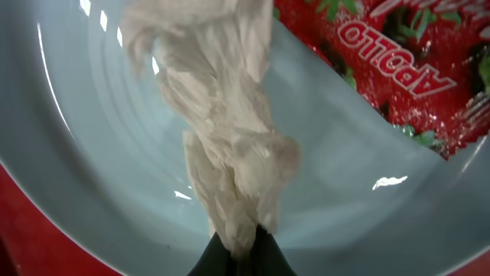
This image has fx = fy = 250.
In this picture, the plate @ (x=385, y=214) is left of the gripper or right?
right
